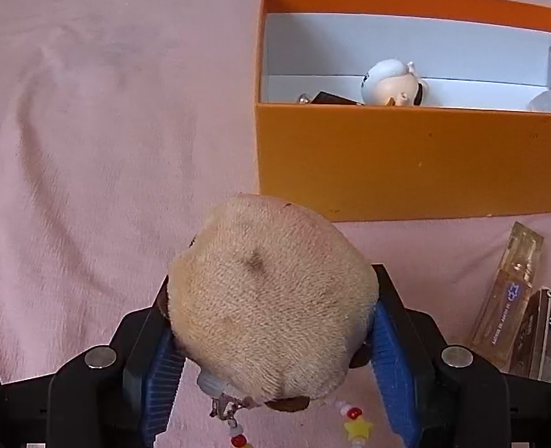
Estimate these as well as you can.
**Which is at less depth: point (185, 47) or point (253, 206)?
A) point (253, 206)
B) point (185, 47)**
A) point (253, 206)

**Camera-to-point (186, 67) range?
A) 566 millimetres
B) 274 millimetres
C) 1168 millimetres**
B) 274 millimetres

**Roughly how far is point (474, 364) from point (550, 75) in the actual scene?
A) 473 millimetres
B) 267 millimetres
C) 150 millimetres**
B) 267 millimetres

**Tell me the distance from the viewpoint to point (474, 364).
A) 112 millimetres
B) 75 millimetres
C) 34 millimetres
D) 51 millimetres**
B) 75 millimetres

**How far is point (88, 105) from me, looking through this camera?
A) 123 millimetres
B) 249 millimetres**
B) 249 millimetres

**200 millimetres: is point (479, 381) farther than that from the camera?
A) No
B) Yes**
A) No

